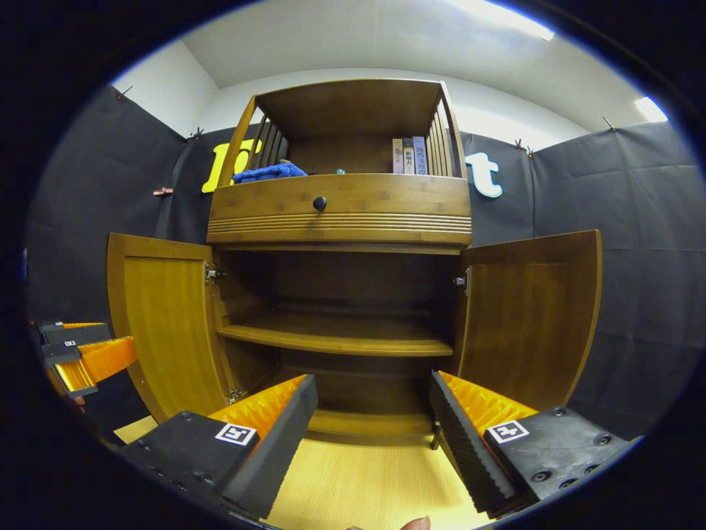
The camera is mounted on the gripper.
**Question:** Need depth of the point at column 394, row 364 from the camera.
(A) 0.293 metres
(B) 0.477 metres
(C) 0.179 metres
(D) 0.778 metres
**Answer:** D

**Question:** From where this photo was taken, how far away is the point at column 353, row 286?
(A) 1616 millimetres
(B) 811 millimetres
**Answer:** B

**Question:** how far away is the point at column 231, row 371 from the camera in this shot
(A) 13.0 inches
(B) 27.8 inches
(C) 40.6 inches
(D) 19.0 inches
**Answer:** D

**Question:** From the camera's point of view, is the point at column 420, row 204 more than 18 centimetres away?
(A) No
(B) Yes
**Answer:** B

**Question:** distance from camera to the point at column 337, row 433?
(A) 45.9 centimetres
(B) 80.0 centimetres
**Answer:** A

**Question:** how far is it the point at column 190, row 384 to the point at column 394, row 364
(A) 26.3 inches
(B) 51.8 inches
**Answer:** A

